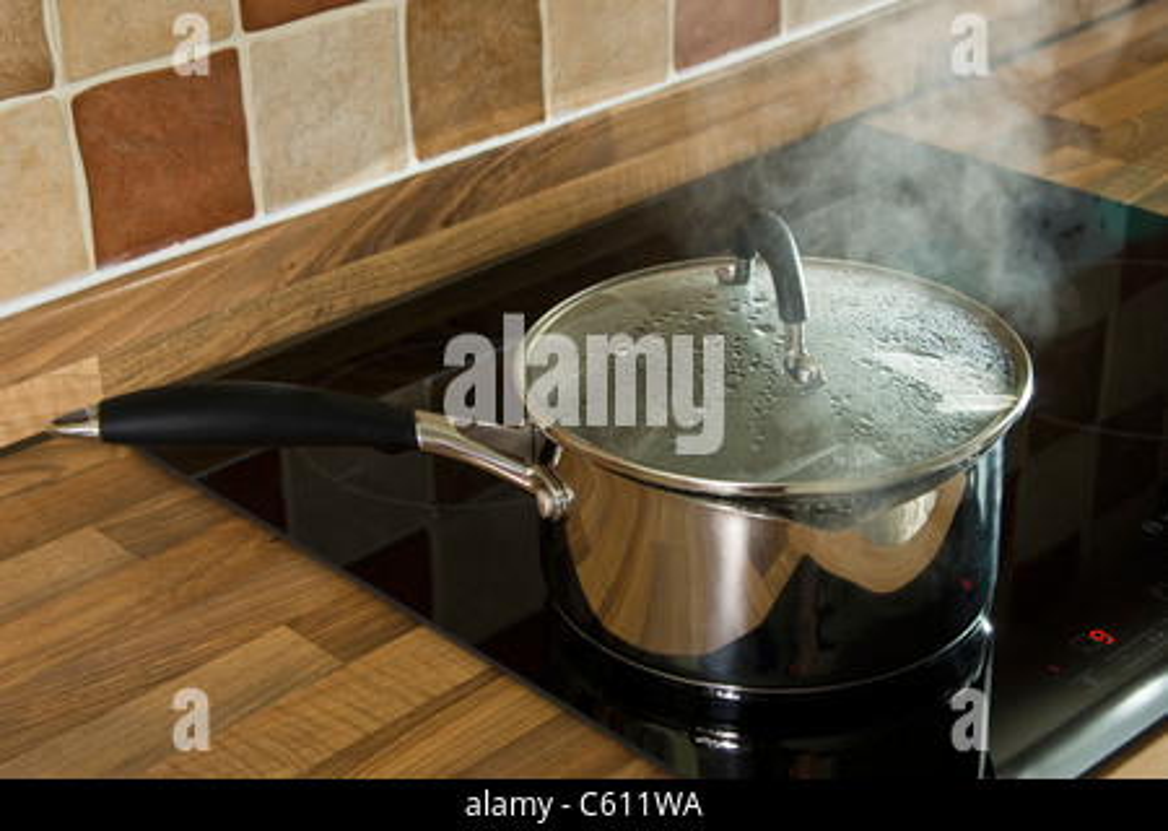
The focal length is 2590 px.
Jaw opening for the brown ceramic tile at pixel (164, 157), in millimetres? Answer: 95 millimetres
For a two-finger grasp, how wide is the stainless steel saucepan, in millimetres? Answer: 189 millimetres
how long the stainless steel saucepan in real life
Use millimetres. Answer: 378 millimetres
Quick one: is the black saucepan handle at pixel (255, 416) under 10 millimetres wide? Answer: No
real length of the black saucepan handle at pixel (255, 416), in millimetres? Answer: 128 millimetres
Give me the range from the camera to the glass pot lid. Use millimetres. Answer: 1060 millimetres
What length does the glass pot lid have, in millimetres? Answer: 209 millimetres
